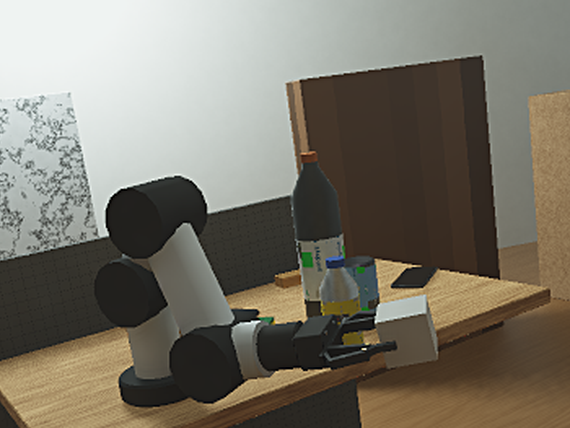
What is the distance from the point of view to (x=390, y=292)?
58.95 inches

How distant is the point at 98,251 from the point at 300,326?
0.776 m

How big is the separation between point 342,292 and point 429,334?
0.281 meters

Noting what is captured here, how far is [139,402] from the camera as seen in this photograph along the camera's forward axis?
1.061 meters

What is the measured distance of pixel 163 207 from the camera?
997mm

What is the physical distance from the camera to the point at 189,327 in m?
0.992

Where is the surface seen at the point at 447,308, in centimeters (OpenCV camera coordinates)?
(29.7, 17.3, 133.9)

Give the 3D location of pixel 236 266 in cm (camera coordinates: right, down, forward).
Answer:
(-11.8, 12.8, 179.1)

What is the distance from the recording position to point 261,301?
1559 mm

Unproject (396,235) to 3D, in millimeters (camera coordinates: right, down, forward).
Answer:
(401, 77, 2640)

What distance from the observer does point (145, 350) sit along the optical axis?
3.519 ft

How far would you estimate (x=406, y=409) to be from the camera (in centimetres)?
232.3

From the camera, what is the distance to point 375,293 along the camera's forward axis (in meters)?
1.270

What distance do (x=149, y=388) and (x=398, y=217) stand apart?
67.51 inches

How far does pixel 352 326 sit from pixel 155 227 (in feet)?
0.979

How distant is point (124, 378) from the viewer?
1.099 m

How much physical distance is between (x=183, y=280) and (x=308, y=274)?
402mm
